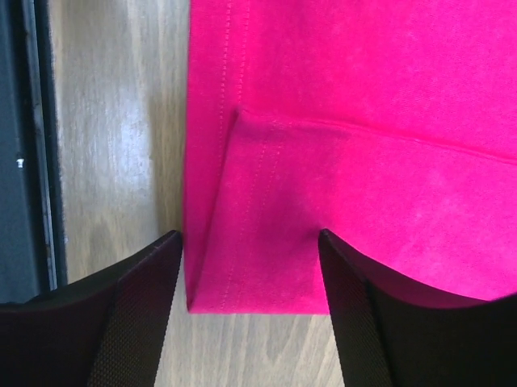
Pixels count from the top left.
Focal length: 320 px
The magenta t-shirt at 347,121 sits 2.7 in from the gripper's fingertips.
